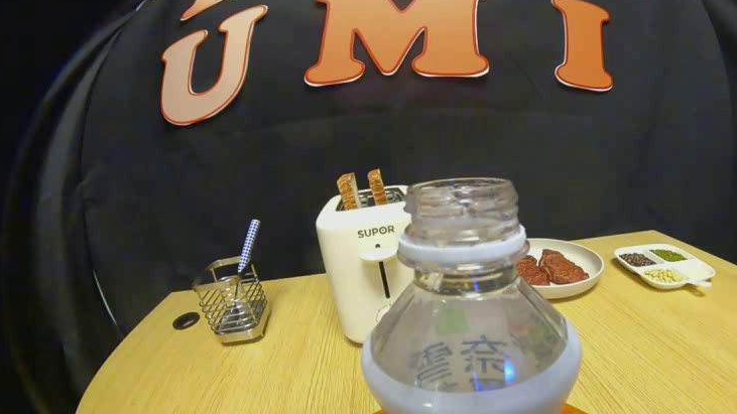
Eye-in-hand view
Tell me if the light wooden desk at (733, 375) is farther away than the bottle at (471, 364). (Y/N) Y
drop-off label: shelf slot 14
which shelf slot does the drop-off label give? slot 14
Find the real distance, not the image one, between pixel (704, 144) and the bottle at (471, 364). about 98.9 cm
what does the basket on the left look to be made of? metal wire
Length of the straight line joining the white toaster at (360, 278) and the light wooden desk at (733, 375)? about 39.9 cm
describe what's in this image A light wood table against a black cloth backdrop with orange letters, holding a wire basket, a white toaster with bread in it, a plate of meat-like pieces and a divided dish, with an open clear bottle up close in front.
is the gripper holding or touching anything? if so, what can't tell; no gripper fingers clearly visible
